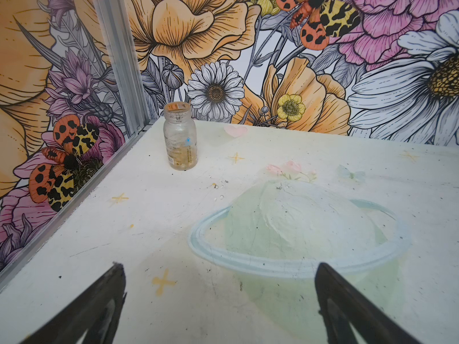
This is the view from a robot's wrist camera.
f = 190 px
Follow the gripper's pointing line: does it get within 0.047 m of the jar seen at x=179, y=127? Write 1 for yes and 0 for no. 0
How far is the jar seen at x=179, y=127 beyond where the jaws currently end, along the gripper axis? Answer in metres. 0.213
